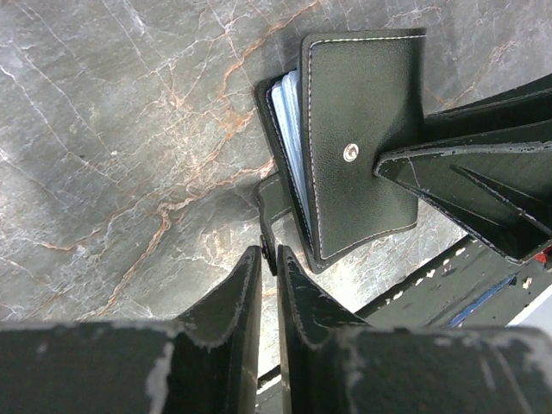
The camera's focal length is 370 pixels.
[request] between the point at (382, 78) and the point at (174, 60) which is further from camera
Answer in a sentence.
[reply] Comparing how far the point at (382, 78) and the point at (174, 60) are from the camera, the farther is the point at (382, 78).
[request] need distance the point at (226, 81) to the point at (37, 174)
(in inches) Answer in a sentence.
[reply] The point at (226, 81) and the point at (37, 174) sit about 3.1 inches from each other.
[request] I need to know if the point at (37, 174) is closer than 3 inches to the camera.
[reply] no
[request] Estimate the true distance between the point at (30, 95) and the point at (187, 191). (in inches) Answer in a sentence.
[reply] As the crow flies, the point at (30, 95) to the point at (187, 191) is 2.5 inches.
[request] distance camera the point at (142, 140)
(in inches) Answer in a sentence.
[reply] The range from the camera to the point at (142, 140) is 5.6 inches.
